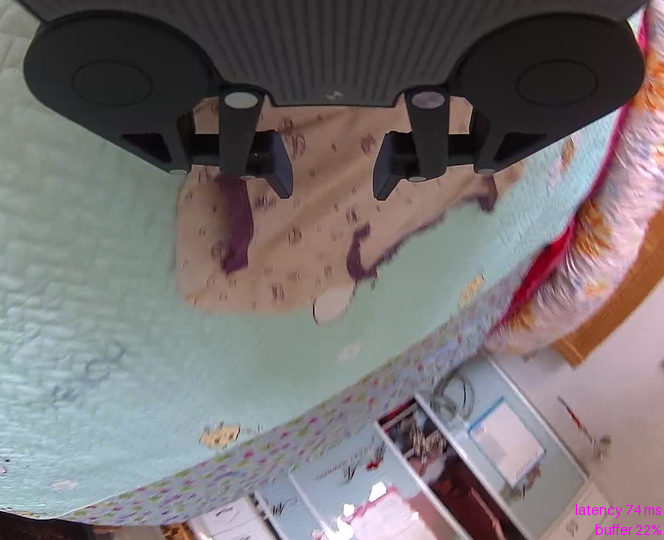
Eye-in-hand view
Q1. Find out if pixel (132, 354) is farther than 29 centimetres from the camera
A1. nope

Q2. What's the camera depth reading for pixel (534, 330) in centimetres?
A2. 111.8

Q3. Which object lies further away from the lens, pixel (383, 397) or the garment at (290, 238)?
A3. pixel (383, 397)

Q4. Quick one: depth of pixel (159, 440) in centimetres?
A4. 34.0

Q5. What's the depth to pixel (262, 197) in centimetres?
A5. 18.7

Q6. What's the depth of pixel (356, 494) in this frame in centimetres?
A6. 166.2

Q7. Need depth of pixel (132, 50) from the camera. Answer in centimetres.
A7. 3.6

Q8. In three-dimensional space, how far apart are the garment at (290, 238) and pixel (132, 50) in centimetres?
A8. 19.1

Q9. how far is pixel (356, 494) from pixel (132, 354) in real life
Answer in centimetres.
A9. 201.7

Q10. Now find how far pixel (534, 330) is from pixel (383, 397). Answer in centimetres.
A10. 74.5

